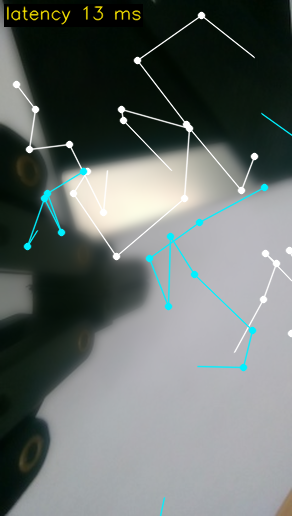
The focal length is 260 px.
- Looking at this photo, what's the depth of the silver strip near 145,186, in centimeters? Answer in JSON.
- {"estimate_cm": 12.4}
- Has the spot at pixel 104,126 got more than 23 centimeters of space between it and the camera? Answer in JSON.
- {"estimate": false}
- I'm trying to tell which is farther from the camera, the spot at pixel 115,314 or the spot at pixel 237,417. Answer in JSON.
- {"estimate": "spot at pixel 237,417"}
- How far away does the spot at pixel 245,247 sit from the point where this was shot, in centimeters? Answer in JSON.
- {"estimate_cm": 16.3}
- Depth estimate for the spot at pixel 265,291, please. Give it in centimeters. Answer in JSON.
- {"estimate_cm": 17.8}
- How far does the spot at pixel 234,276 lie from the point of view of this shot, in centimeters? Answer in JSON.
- {"estimate_cm": 16.2}
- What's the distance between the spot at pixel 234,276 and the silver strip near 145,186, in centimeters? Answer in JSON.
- {"estimate_cm": 8.1}
